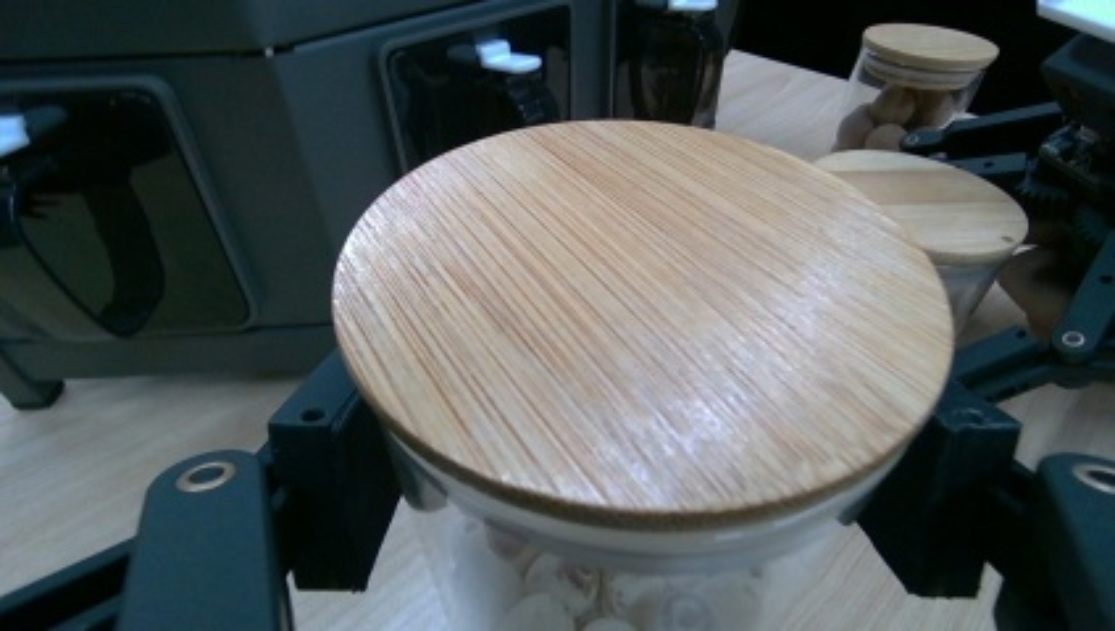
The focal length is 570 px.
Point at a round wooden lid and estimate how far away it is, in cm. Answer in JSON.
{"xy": [645, 322], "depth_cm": 6.3}
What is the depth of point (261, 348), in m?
0.167
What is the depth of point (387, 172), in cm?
15.2
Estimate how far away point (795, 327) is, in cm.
6.2
